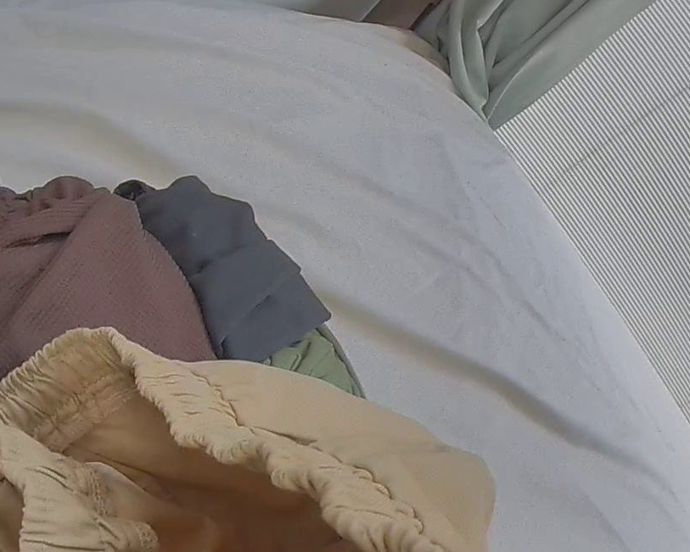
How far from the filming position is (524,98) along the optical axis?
1.004 metres

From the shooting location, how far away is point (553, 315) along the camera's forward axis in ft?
2.168

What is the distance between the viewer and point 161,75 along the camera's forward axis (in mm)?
428

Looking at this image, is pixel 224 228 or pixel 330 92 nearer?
pixel 224 228

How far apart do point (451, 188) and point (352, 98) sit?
19.7cm

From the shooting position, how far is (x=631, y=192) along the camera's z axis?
0.992m

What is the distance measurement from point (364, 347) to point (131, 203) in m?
0.209

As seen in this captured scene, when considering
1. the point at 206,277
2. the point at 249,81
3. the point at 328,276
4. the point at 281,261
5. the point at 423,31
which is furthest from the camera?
the point at 423,31

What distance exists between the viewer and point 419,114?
30.16 inches

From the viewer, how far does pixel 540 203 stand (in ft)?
3.080

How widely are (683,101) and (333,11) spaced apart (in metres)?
0.829

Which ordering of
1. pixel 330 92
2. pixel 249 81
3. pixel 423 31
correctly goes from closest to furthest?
pixel 249 81, pixel 330 92, pixel 423 31

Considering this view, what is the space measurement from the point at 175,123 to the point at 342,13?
2.349ft

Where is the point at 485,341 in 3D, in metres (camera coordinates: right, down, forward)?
(0.159, 0.073, 0.490)

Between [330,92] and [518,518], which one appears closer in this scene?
[518,518]

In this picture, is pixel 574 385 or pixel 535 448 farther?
pixel 574 385

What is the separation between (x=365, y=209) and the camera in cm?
50.0

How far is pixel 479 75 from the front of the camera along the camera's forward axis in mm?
972

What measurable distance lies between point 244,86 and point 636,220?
3.274ft

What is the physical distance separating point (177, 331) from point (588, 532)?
472mm

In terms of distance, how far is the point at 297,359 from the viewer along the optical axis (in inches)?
11.35

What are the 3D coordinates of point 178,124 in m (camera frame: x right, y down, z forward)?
(-0.150, -0.134, 0.405)

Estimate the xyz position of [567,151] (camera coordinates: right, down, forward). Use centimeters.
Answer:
(54.8, -35.2, 106.0)
